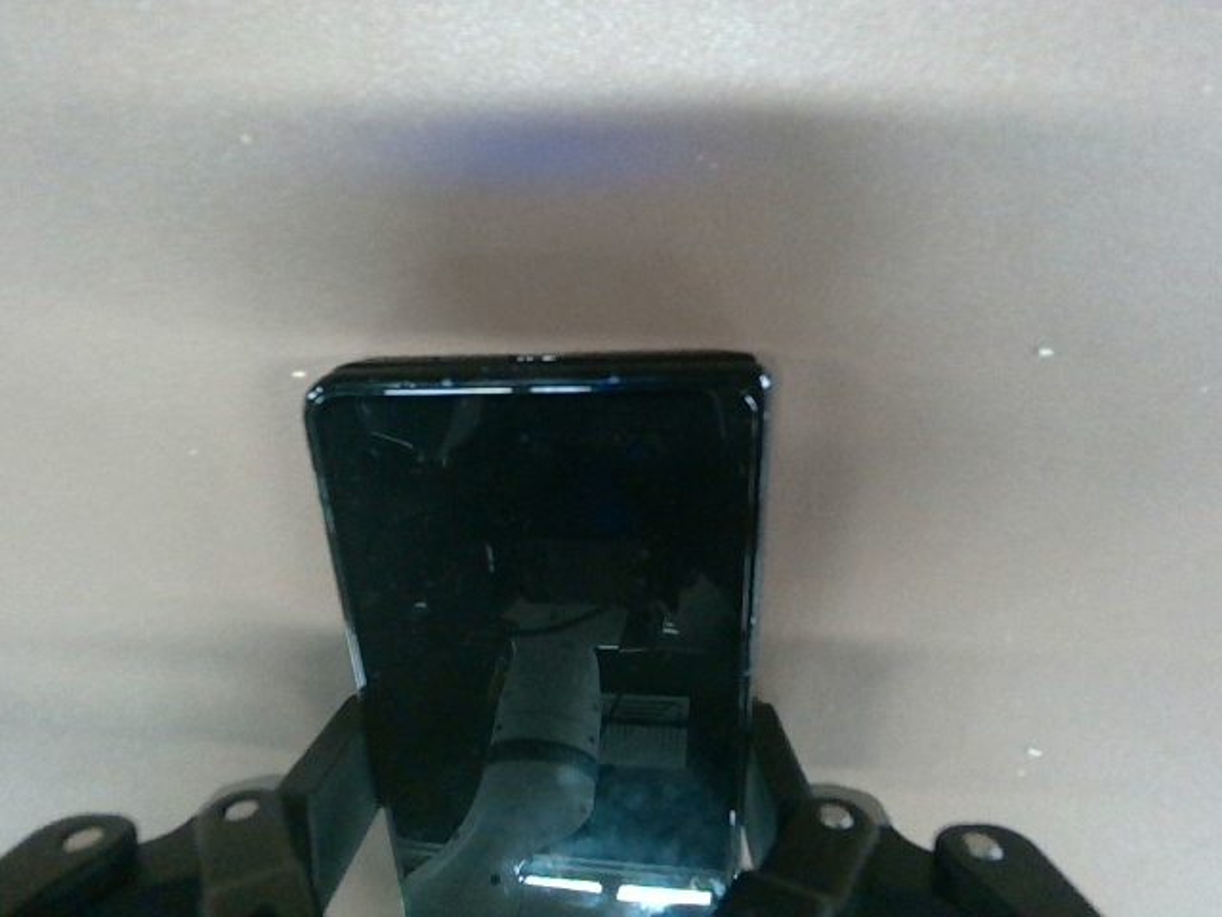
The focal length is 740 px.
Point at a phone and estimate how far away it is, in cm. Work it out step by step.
Location: (545, 516)
Edges: (347, 636), (752, 631)
Span in the image = sqrt((752 - 347)^2 + (636 - 631)^2) = 405 px
True span: about 7.0 cm
Depth = focal length * true span / span in the image = 740 * 7.0 / 405 = 12.8 cm
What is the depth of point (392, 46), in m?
0.102
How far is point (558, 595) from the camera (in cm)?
12.3
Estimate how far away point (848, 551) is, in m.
0.131
